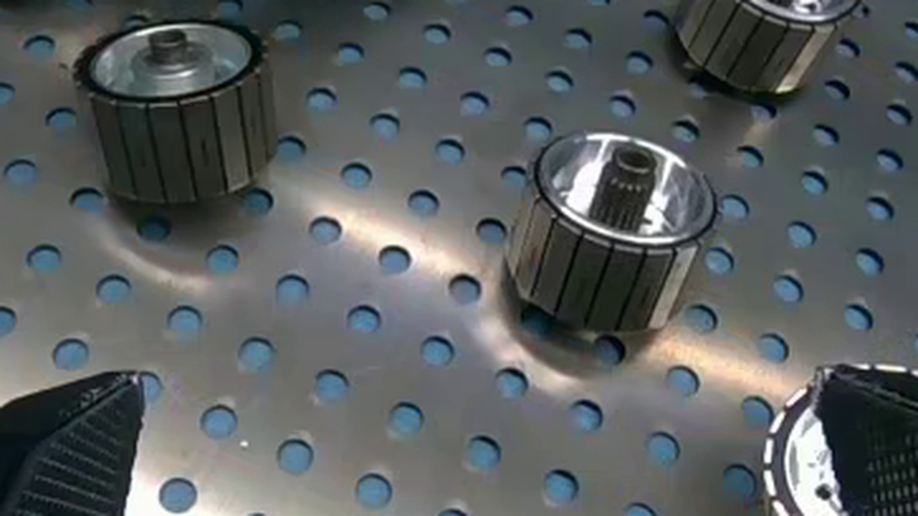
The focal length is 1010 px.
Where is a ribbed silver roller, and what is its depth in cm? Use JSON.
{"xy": [613, 223], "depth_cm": 19.2}
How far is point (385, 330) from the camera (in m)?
0.20
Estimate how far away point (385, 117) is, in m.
0.23
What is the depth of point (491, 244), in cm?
21.7
